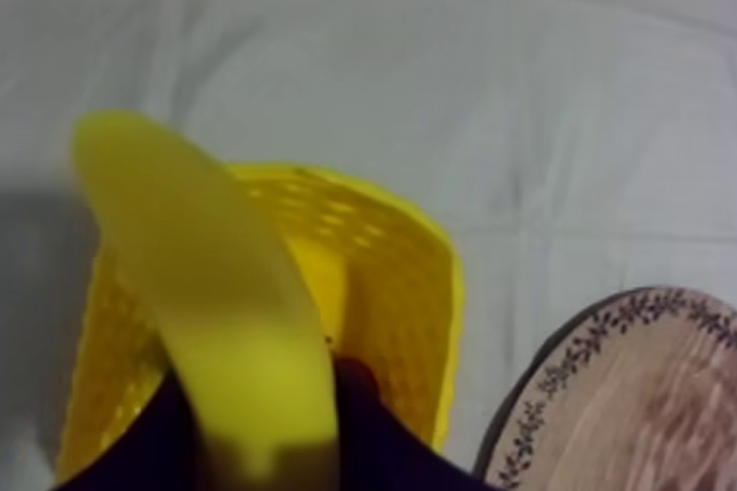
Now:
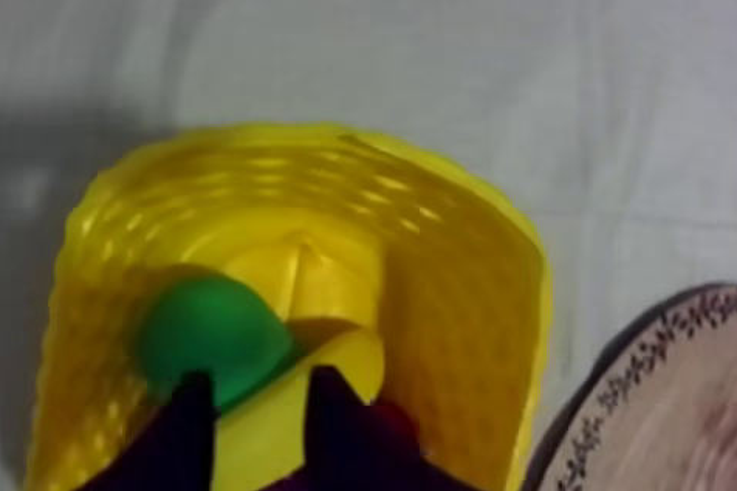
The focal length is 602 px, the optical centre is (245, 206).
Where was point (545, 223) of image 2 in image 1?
[484, 241]
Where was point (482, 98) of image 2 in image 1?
[426, 141]
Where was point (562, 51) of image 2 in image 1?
[497, 99]
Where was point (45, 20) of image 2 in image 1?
[73, 87]
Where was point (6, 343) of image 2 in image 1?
[43, 345]
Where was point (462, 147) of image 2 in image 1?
[410, 182]
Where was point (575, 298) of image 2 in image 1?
[513, 301]
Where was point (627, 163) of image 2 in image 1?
[557, 188]
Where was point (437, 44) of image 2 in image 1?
[389, 99]
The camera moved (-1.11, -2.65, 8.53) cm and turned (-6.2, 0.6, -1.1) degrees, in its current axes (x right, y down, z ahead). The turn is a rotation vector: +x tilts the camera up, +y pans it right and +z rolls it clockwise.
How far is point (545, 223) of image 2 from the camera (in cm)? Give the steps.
Match in image 1: (484, 241)
Lens distortion: too large to triangulate
Depth by eye ≈ 32.6 cm
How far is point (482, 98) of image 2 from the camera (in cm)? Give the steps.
Match in image 1: (426, 141)
Lens distortion: too large to triangulate
Depth by eye ≈ 33.5 cm
